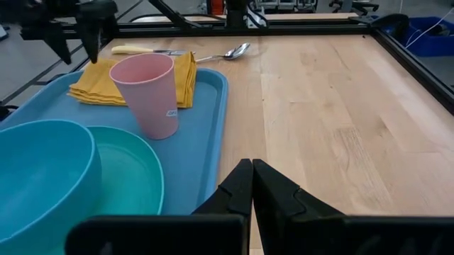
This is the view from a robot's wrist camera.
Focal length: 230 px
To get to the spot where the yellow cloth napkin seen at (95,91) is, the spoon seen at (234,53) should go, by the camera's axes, 27 cm to the left, 11 cm down and 11 cm back.
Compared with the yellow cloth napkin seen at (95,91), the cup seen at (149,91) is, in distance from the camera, closer.
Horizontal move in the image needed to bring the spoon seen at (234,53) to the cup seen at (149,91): left.
